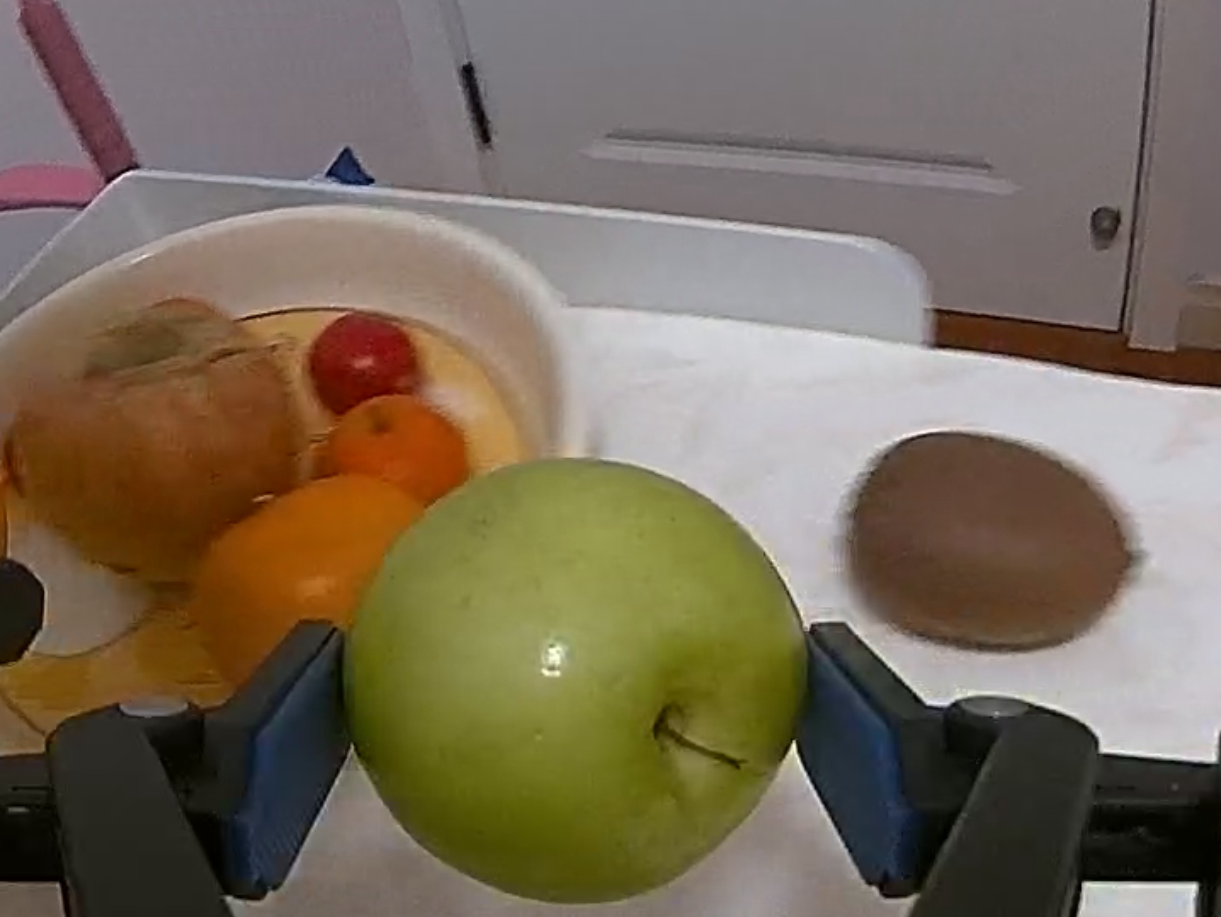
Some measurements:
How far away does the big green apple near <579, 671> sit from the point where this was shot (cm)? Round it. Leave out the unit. 11
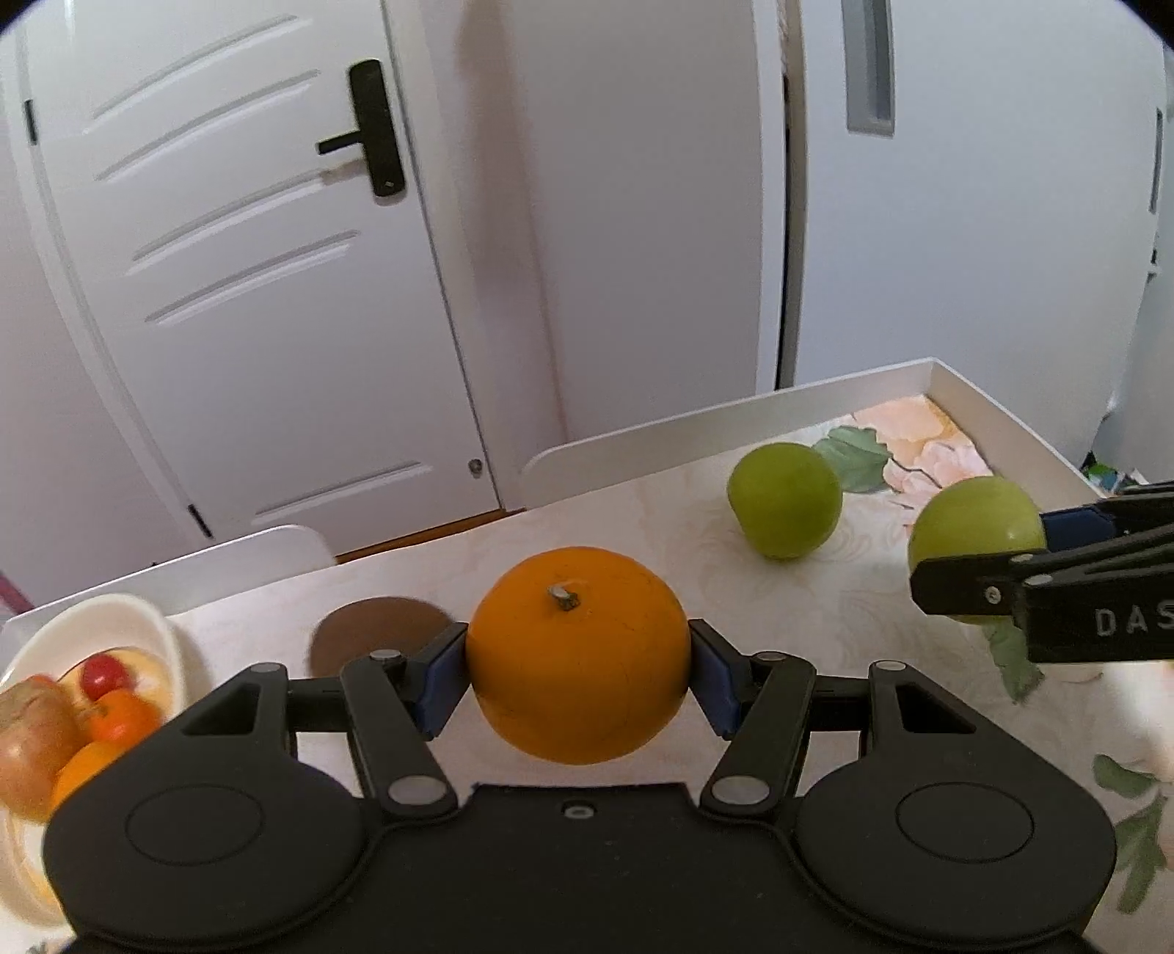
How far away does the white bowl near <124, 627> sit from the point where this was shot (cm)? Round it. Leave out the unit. 22
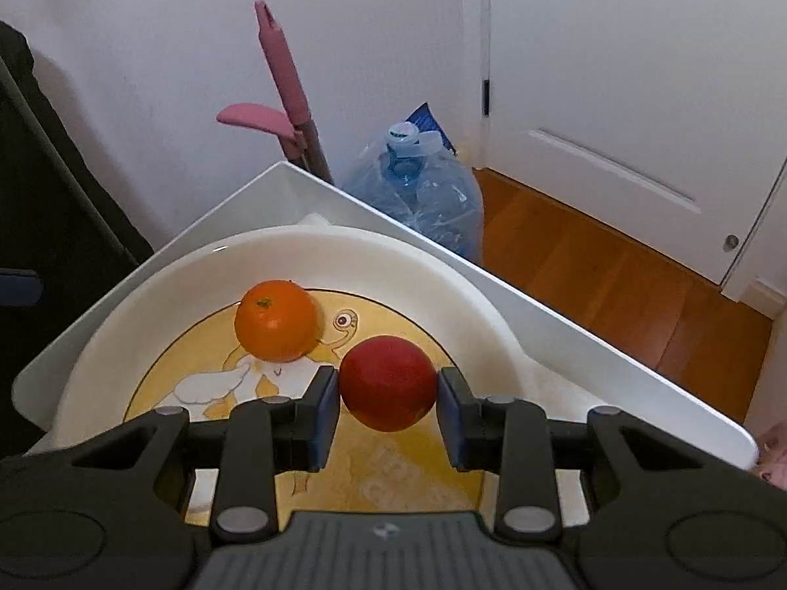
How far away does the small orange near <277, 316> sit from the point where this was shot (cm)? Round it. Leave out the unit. 20
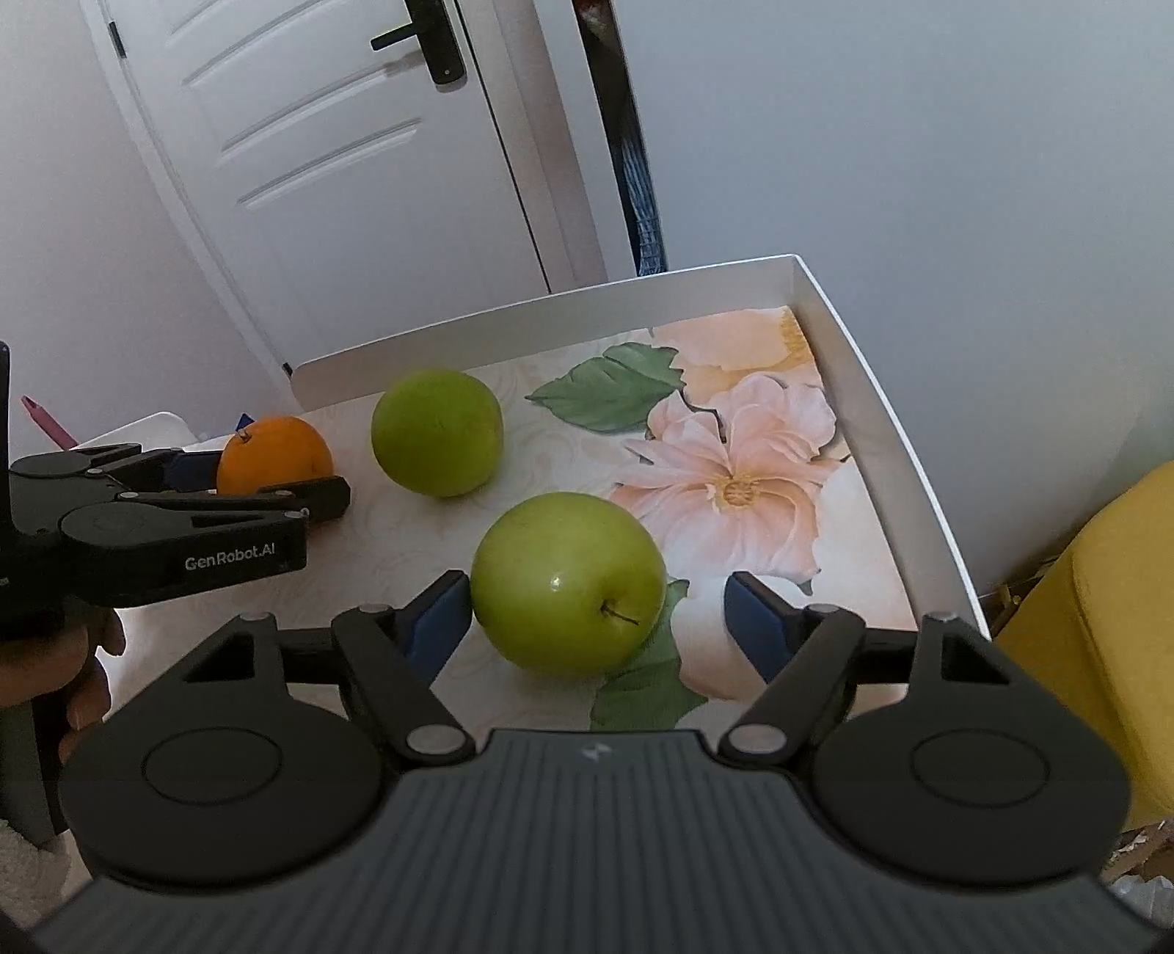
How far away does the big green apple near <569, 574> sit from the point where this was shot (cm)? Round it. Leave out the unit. 12
